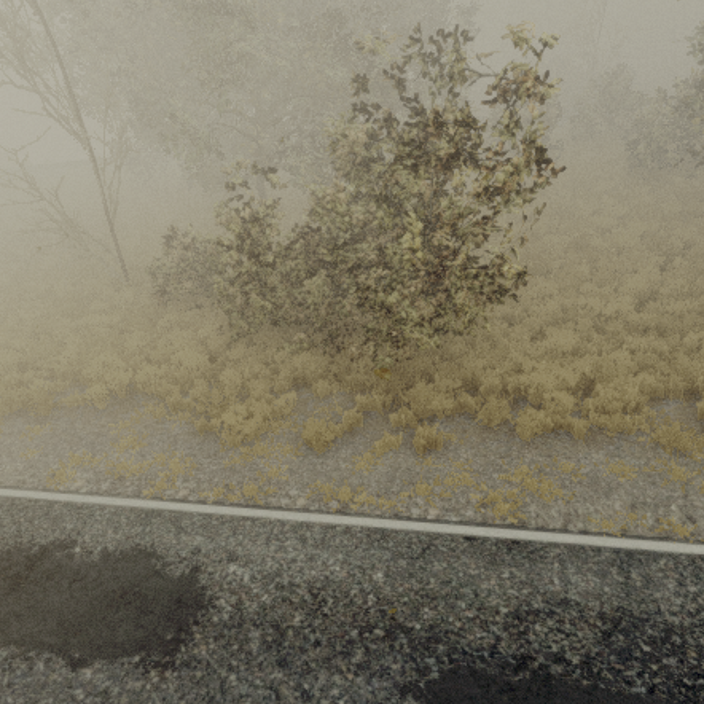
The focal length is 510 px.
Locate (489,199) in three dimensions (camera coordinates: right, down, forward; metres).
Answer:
(1.87, -2.08, 7.49)

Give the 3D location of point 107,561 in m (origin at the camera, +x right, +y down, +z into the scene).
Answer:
(-3.43, 2.93, 6.63)

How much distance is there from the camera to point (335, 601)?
601 cm

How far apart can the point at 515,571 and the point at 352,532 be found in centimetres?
211

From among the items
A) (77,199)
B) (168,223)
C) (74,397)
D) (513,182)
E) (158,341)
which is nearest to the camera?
(513,182)

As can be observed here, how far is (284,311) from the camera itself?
1116 cm

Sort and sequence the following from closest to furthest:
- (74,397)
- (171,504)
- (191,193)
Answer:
(171,504)
(74,397)
(191,193)

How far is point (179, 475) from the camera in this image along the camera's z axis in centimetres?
842

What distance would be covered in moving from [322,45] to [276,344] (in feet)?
41.4

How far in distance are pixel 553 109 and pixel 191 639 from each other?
86.4 ft

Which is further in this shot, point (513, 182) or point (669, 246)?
point (669, 246)

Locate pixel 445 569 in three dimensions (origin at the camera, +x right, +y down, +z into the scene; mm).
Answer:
(1150, 2764, 6400)

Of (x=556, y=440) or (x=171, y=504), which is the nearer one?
(x=171, y=504)

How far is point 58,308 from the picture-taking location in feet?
50.4

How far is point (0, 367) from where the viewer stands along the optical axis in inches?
461

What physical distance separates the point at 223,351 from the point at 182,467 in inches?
167

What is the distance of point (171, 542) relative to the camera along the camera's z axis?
6.92 meters

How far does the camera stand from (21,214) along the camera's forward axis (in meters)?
25.9

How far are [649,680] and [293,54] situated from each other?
20492mm

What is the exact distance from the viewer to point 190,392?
10367 millimetres

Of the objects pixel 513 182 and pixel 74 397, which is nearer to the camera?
pixel 513 182

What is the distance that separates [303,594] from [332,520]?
1303mm
